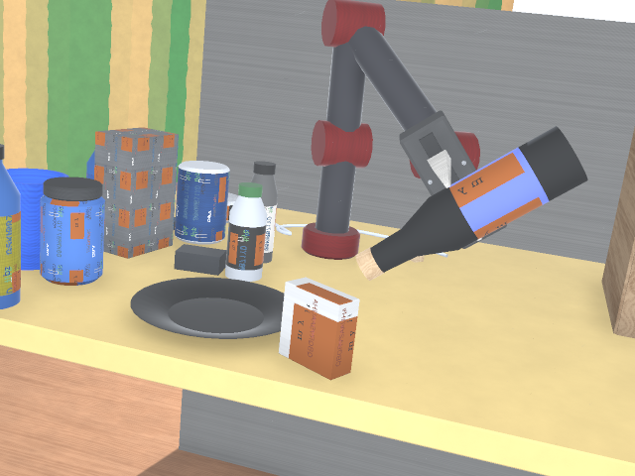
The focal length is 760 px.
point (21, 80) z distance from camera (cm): 388.6
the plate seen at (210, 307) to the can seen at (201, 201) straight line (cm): 26.4
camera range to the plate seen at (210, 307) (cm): 85.0
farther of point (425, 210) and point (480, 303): point (480, 303)
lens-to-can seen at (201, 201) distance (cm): 107.6
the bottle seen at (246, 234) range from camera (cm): 94.3
